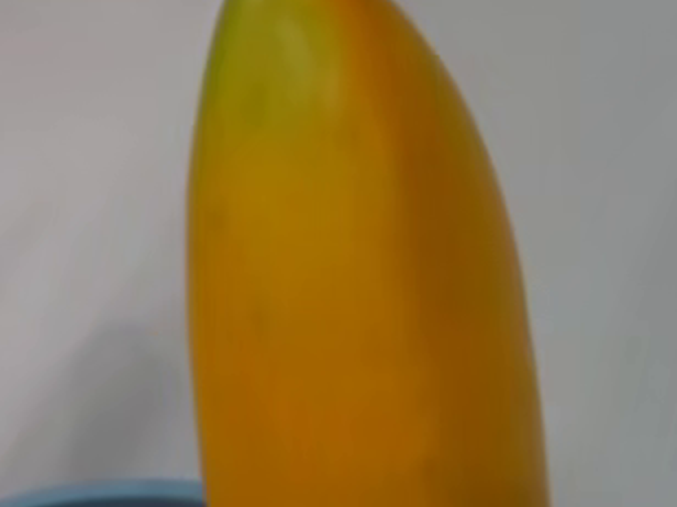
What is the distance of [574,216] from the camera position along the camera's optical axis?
32.0 cm

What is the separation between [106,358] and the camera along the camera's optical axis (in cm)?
32.3

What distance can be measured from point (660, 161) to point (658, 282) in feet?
0.111

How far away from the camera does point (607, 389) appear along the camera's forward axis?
0.295 meters

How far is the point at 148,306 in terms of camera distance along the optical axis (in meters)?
0.329

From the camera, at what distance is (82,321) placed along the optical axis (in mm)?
331

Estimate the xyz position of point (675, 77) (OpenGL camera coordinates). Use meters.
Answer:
(0.084, 0.044, -0.336)

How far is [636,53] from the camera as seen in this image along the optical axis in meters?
0.343

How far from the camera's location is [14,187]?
0.358 meters

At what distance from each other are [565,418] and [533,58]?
0.103 metres

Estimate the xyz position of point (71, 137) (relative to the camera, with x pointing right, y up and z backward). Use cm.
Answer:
(-7.3, 3.2, -36.3)

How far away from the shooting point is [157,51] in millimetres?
374

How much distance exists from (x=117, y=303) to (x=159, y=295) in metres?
0.011

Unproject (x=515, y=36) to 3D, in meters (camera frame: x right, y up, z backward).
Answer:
(0.046, 0.057, -0.354)

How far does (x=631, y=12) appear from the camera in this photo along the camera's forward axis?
0.350 m
